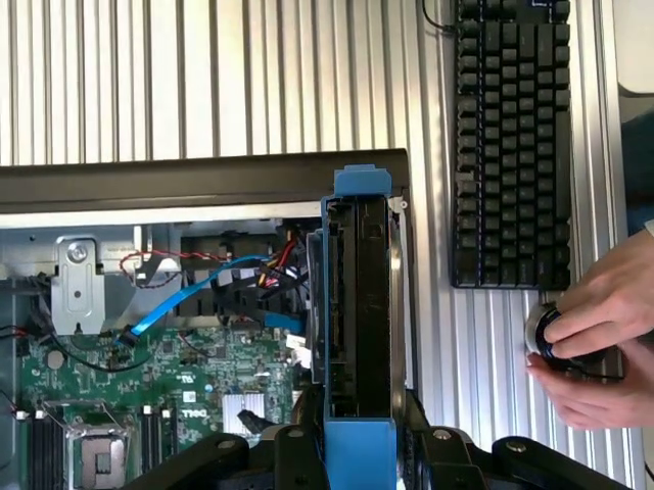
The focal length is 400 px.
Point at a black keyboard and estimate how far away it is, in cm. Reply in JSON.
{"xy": [512, 178], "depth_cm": 42.1}
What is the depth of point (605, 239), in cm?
45.2
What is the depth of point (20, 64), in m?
0.470
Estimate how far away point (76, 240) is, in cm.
36.1
